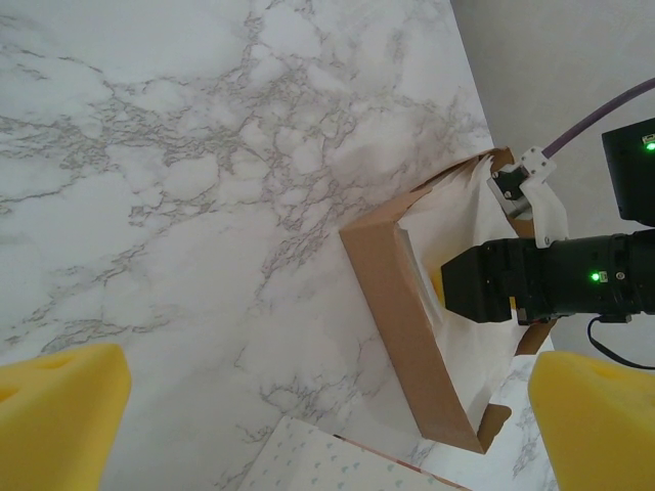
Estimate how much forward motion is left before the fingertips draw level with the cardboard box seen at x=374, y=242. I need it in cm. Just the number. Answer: 19.0
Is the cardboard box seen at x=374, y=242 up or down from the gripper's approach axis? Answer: down
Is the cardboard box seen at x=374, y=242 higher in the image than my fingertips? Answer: yes
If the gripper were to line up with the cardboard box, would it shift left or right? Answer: right
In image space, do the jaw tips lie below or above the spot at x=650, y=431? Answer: above
